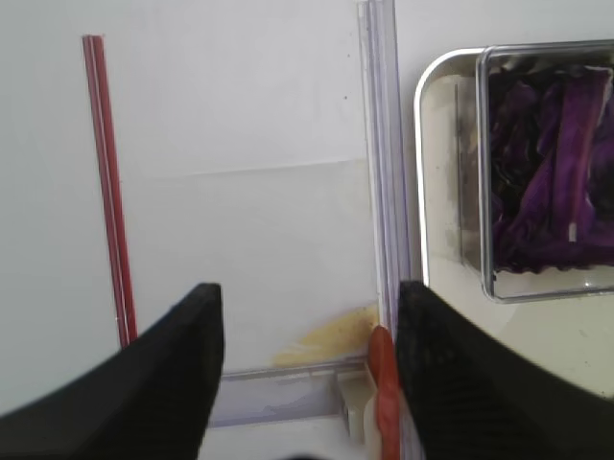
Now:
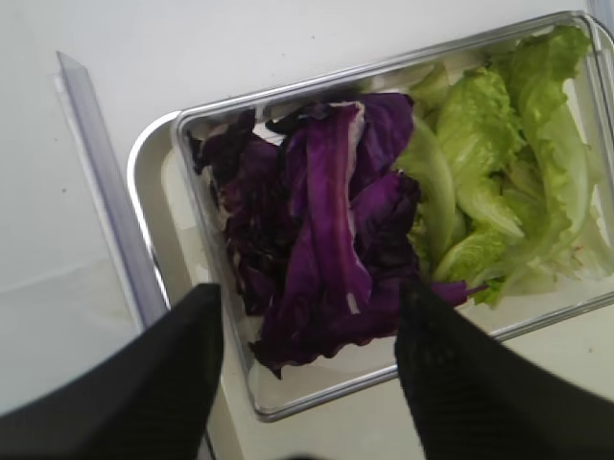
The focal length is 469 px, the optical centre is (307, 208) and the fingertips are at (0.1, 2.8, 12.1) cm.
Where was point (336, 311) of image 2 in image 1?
[551, 237]
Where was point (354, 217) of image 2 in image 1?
[591, 162]
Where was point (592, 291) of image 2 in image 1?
out of view
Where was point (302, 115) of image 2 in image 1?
[560, 71]
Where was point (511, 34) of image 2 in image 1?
out of view
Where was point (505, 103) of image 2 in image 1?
out of view
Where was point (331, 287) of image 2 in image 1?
[555, 216]
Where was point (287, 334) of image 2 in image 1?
[508, 247]
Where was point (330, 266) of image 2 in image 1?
[562, 198]
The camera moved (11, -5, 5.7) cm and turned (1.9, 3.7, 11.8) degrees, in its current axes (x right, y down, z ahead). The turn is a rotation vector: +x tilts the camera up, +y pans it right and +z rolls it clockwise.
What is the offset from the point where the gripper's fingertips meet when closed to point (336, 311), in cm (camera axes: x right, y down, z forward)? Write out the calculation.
In image 1: (551, 237)
Lens distortion: small
Without the rotation = (551, 237) rotated by (-1.9, -3.7, -11.8) degrees = (516, 205)
Parallax in x = 516 - 336 = 180 px
Pixels from centre = 516 - 307 = 209 px
Depth = (focal length * move right - pixels from centre * move ahead) / parallax = (469 * 11 - 209 * 5.7) / 180 = (5159 - 1191.3) / 180 = 3967.7 / 180 = 22.0 cm
Right of the camera = (x - centre x) * depth / focal length = (336 - 307) * 22.0 / 469 = 1.4 cm
Down from the camera = (y - centre y) * depth / focal length = (311 - 208) * 22.0 / 469 = 4.8 cm
From the fingertips = (right, down, depth) - fingertips = (1.4, 4.8, 22.0) - (0.1, 2.8, 12.1) = (1.3, 2.0, 9.9) cm
Between the fingers? no
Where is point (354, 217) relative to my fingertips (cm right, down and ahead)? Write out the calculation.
In image 1: (591, 162)
Lens distortion: small
Without the rotation = (591, 162) rotated by (-1.9, -3.7, -11.8) degrees = (537, 127)
Parallax in x = 537 - 354 = 183 px
Pixels from centre = 537 - 307 = 230 px
Depth = (focal length * move right - pixels from centre * move ahead) / parallax = (469 * 11 - 230 * 5.7) / 183 = (5159 - 1311) / 183 = 3848 / 183 = 21.0 cm
Right of the camera = (x - centre x) * depth / focal length = (354 - 307) * 21.0 / 469 = 2.1 cm
Down from the camera = (y - centre y) * depth / focal length = (217 - 208) * 21.0 / 469 = 0.4 cm
From the fingertips = (right, down, depth) - fingertips = (2.1, 0.4, 21.0) - (0.1, 2.8, 12.1) = (2.0, -2.4, 8.9) cm
Between the fingers? no
